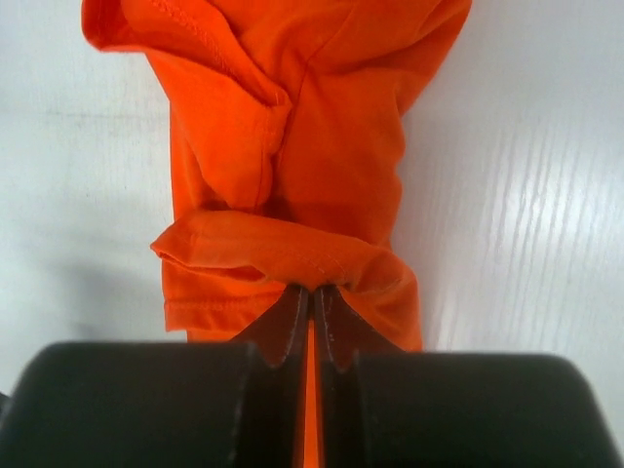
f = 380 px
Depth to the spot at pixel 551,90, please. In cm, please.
About 16.8 cm from the camera.
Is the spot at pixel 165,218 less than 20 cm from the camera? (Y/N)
N
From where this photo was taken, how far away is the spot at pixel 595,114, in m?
Maybe 0.164 m.
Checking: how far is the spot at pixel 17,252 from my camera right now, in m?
0.316 m from the camera.
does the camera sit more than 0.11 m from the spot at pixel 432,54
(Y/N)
Y
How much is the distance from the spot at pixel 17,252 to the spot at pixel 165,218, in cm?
approx 16.6 cm
